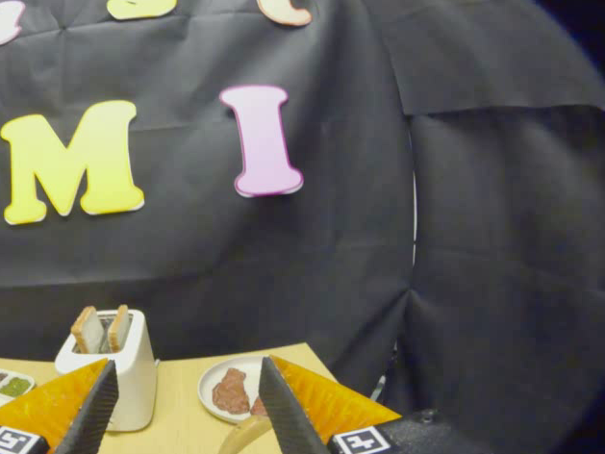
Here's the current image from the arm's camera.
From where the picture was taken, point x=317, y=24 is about 0.809 m away.
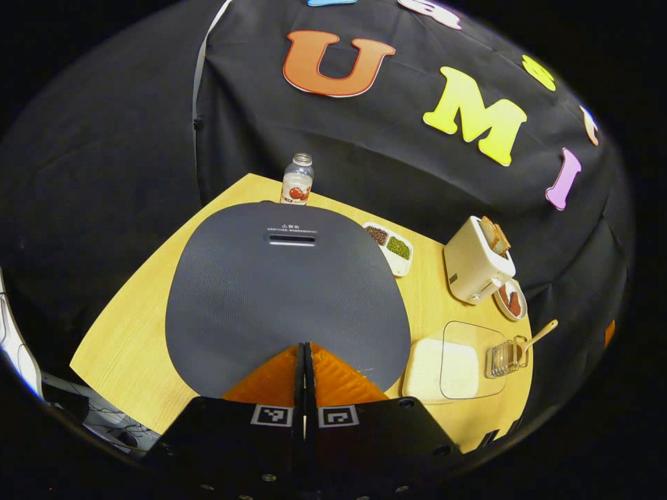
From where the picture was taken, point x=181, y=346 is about 0.119 m away.
